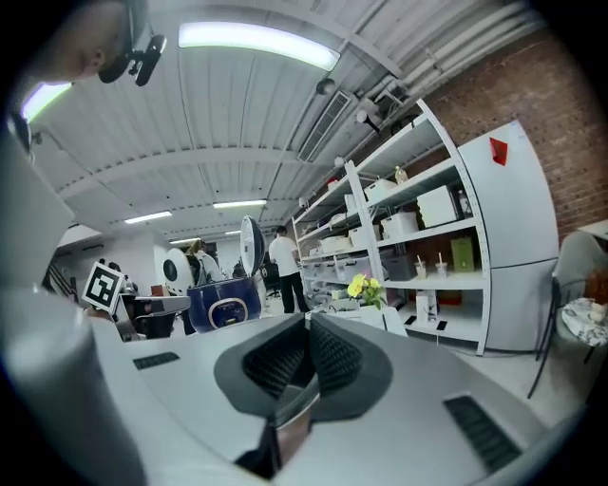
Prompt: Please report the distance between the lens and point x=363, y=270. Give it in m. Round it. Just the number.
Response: 1.5

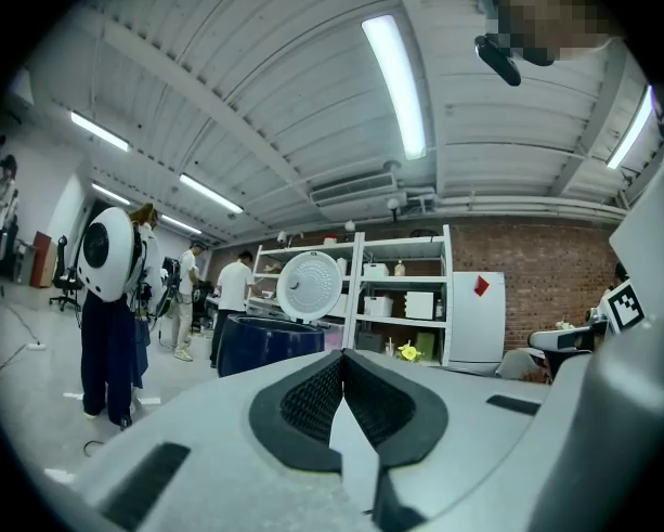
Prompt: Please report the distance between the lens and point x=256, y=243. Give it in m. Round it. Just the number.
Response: 4.1

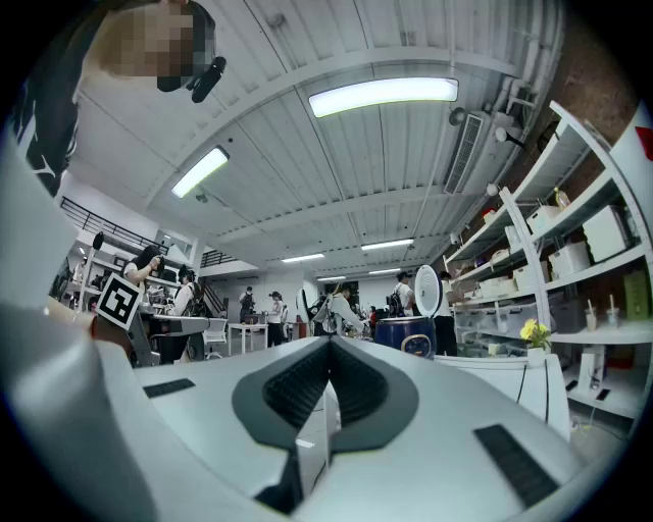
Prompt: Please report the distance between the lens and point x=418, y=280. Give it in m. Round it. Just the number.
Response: 0.8

